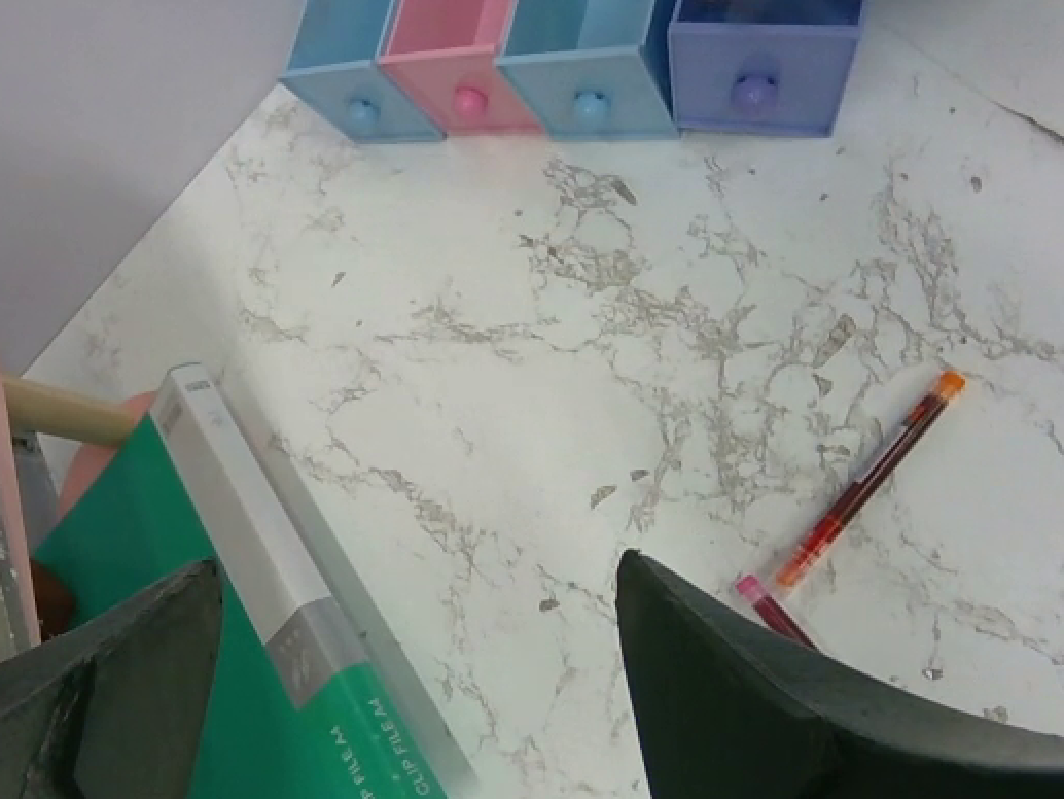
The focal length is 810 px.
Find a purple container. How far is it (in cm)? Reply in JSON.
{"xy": [758, 58], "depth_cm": 33.5}
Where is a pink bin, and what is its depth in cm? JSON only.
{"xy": [451, 17], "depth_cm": 46.2}
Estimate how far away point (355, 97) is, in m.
0.47
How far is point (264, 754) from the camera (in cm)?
43.0
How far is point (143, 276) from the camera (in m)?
0.62
